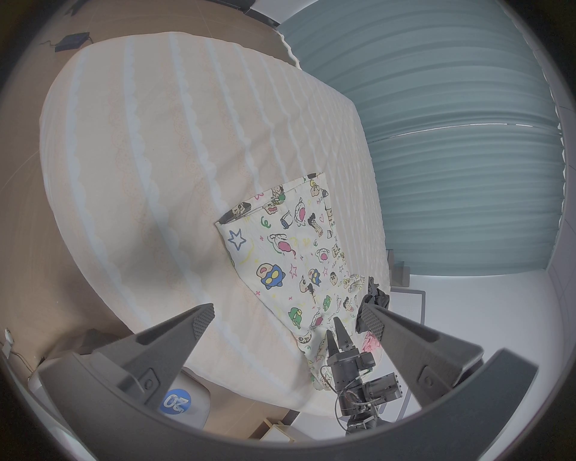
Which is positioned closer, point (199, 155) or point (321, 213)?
point (199, 155)

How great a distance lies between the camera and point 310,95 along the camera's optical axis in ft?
1.392

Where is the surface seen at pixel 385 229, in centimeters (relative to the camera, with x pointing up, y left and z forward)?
(1.3, -113.2, 161.1)

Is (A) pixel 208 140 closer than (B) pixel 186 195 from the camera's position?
No

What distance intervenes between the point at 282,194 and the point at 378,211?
1124mm

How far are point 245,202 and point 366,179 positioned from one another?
88.5cm

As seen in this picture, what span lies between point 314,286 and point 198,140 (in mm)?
368

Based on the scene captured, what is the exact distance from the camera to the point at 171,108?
13.8 centimetres

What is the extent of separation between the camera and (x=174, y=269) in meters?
0.151

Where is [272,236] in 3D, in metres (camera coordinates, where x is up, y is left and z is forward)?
(-0.010, 0.025, 0.252)

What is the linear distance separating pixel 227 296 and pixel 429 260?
2.213 metres

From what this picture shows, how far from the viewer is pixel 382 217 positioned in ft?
5.130

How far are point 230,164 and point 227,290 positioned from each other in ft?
0.592

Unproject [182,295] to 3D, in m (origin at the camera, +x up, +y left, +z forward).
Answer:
(-0.078, 0.126, 0.155)

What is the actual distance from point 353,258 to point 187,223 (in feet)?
1.980

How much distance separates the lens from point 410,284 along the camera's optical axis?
1.571 metres

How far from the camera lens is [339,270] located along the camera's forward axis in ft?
1.577

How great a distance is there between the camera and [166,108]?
5.23 inches

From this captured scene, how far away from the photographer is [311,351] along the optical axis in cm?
32.1

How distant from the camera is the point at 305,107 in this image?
0.387m

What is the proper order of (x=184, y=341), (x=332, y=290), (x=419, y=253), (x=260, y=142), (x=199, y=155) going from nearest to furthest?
(x=184, y=341) → (x=199, y=155) → (x=260, y=142) → (x=332, y=290) → (x=419, y=253)

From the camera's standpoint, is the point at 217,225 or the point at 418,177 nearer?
the point at 217,225

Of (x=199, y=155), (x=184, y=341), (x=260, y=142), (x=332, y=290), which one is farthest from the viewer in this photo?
(x=332, y=290)
